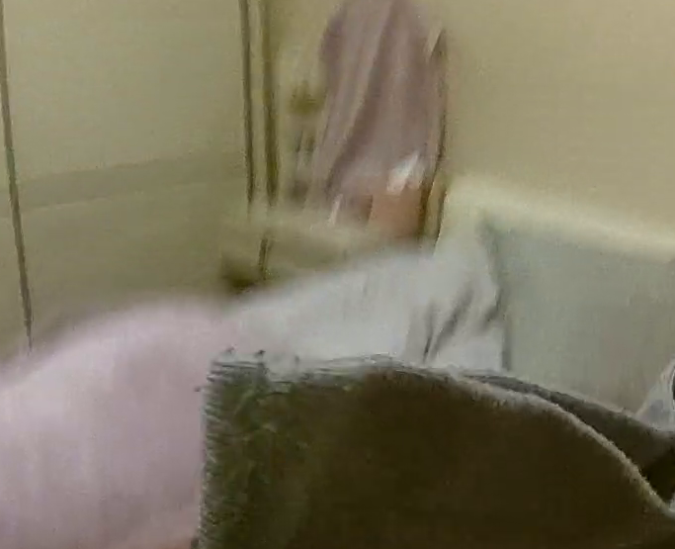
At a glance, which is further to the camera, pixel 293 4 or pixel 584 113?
pixel 293 4

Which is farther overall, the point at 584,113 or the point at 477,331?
the point at 584,113

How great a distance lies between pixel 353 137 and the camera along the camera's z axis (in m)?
2.113

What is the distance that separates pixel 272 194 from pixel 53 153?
0.779 meters

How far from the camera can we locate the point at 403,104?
77.58 inches

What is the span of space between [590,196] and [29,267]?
1504 millimetres

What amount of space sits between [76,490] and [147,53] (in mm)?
1804

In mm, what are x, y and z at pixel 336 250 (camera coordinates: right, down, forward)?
(-2, -61, 1858)

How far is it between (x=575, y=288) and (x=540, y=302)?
0.213 feet

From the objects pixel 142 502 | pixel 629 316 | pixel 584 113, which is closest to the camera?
pixel 142 502

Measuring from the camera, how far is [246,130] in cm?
239.2

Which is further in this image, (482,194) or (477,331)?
(482,194)

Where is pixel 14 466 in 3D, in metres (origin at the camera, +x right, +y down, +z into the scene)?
(-0.270, 0.157, 0.558)

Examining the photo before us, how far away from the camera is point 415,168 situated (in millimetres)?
1952

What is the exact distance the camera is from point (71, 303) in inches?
81.84

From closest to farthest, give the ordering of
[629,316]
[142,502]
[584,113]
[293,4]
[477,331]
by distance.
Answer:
[142,502], [629,316], [477,331], [584,113], [293,4]

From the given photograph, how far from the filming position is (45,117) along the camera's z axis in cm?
193.2

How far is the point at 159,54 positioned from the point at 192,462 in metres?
1.777

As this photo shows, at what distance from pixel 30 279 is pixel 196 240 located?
562mm

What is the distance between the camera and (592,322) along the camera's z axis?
3.616 feet

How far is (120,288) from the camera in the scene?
218.1cm

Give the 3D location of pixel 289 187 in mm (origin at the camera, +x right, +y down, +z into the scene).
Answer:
(-155, -286, 2396)

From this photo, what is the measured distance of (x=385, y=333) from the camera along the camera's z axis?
1277mm
